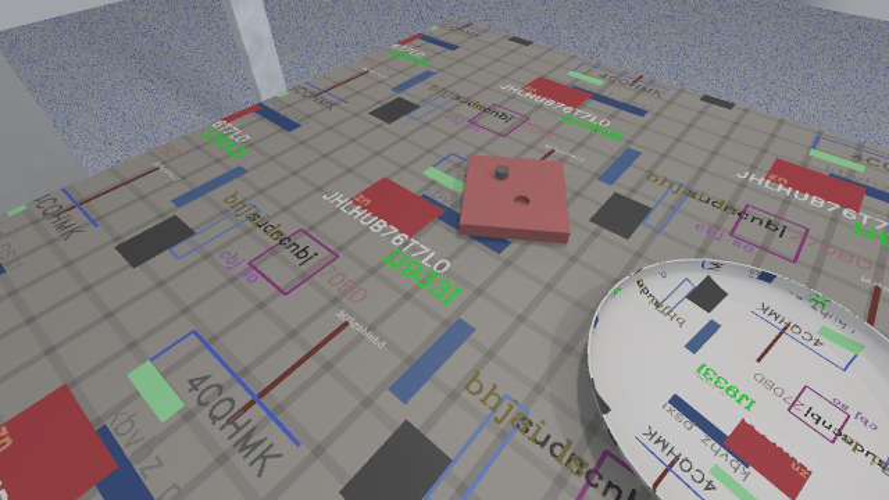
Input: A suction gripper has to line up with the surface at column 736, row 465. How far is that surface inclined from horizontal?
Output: 0°.
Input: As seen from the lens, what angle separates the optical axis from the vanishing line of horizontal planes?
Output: 47°.
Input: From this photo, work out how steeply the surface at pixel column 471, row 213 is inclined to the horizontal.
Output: 0°.
